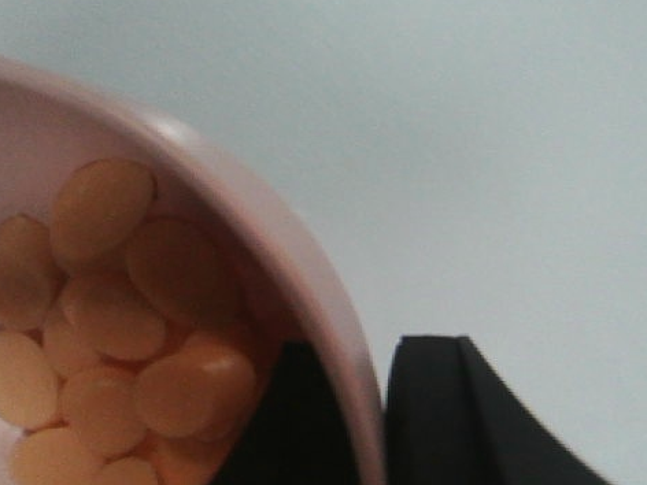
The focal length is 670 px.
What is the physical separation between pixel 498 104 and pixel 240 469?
206mm

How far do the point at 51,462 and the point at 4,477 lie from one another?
0.040 feet

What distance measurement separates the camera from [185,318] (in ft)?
0.482

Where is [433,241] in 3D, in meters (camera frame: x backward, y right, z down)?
(-0.259, 0.043, 0.000)

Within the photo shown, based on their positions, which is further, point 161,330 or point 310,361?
point 161,330

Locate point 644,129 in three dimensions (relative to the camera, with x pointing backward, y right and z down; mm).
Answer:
(-253, 125, -44)

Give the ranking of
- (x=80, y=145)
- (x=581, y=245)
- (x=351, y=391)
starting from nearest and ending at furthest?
1. (x=351, y=391)
2. (x=80, y=145)
3. (x=581, y=245)

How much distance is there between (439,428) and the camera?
0.313ft

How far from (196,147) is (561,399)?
171 millimetres

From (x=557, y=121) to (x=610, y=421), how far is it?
11.7 centimetres

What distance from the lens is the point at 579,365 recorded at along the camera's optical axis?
0.838ft

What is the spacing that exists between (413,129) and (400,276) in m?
0.058

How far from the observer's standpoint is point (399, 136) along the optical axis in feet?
0.858

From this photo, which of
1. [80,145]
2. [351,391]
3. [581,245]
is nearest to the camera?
[351,391]

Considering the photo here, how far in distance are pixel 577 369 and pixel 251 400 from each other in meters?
0.159

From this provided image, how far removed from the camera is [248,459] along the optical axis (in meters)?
0.088

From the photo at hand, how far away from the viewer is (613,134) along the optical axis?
0.254 meters

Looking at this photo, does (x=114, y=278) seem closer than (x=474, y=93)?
Yes

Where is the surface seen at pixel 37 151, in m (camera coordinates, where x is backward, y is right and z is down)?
(-0.140, -0.057, -0.019)

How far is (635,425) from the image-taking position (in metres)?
0.253

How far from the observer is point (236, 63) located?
0.269 meters

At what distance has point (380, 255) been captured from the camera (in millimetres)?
261

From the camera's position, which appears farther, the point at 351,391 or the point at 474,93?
the point at 474,93
